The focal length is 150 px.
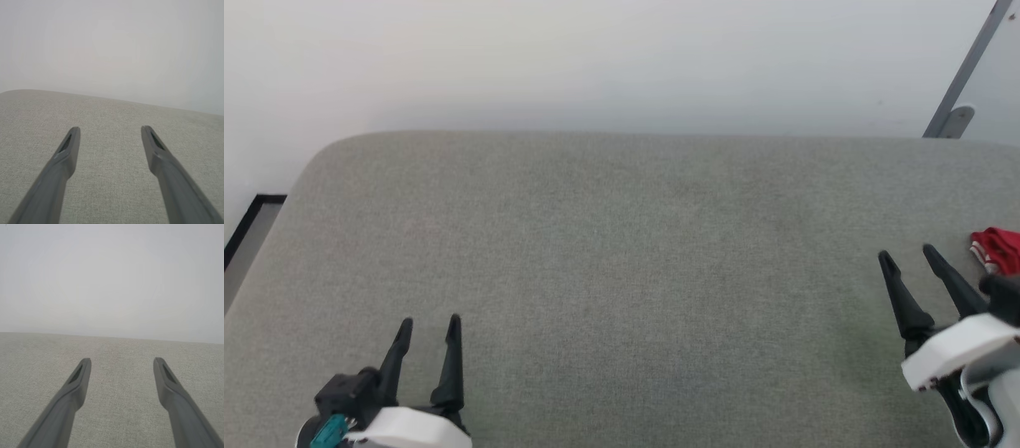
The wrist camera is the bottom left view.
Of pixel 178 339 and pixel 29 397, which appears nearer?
pixel 29 397

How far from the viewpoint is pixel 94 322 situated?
62.9 centimetres

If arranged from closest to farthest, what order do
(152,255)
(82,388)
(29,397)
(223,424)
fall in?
1. (82,388)
2. (223,424)
3. (29,397)
4. (152,255)

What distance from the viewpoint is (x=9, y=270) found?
579 mm

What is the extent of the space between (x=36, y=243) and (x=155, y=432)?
62.2 cm

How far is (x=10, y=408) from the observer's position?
260 millimetres

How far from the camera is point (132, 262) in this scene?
48.5 centimetres

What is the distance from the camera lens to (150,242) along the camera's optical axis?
1.455ft

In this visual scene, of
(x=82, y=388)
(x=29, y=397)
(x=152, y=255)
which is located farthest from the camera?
(x=152, y=255)

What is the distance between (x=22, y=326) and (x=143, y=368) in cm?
62.6

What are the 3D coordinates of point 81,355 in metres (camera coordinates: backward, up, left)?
(-0.368, -0.047, 0.072)

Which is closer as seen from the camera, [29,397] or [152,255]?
[29,397]

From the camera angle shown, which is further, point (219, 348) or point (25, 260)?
point (25, 260)

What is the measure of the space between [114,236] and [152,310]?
268 millimetres

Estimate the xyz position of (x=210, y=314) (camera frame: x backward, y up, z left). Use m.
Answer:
(-0.509, 0.074, -0.341)

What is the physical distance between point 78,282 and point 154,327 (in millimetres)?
328

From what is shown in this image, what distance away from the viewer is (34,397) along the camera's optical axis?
27.4cm

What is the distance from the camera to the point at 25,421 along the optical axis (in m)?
0.237

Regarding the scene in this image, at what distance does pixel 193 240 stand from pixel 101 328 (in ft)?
1.404

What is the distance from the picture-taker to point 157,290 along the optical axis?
0.513 m

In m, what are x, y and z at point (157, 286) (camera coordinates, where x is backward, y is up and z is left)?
(-0.505, 0.164, -0.154)

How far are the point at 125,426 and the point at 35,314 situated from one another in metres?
0.607

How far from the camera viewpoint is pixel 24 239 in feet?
1.667
